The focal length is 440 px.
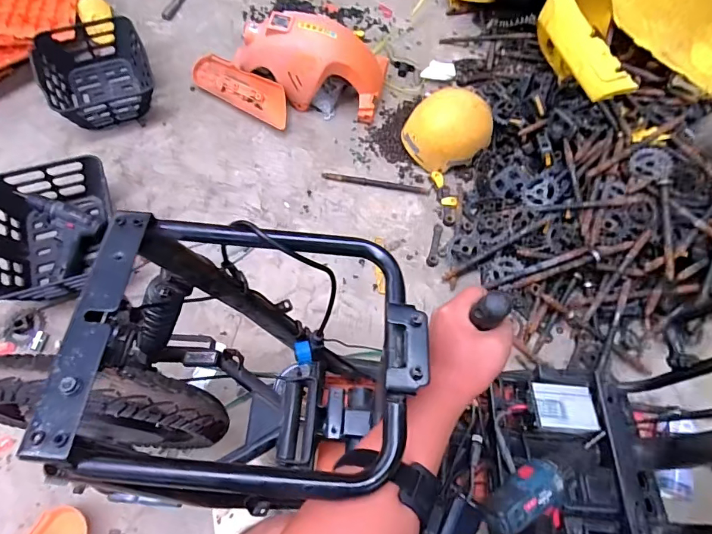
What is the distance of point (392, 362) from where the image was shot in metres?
0.357

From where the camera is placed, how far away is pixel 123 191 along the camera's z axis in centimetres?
110.9

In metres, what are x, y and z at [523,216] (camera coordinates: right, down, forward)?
(0.425, -0.129, 1.151)

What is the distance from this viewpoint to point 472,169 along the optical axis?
4.252 ft

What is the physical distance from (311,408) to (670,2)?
4.894ft

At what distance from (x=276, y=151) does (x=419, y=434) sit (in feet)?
3.376

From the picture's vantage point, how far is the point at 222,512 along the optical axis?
0.776m

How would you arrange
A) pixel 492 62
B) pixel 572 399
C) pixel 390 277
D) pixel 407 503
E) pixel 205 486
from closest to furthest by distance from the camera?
pixel 205 486, pixel 407 503, pixel 390 277, pixel 572 399, pixel 492 62

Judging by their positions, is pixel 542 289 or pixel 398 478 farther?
pixel 542 289

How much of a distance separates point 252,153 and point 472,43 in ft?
3.026

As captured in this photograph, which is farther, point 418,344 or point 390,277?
point 390,277

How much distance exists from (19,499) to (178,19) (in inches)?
58.70

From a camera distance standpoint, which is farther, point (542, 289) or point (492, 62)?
point (492, 62)

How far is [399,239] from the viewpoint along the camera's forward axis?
117.4 centimetres

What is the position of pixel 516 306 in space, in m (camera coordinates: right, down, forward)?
(0.393, 0.098, 1.114)

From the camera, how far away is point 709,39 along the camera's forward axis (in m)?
1.293

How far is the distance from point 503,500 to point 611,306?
0.703 metres

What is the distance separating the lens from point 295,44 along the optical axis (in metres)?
1.196

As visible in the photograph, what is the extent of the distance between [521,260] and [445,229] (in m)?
0.204

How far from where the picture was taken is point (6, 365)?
0.532 meters

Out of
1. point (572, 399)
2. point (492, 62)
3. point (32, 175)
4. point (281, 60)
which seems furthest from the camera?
point (492, 62)

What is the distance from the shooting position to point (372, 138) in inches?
51.85

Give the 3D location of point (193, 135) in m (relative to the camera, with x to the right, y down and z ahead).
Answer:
(-0.484, -0.388, 1.260)
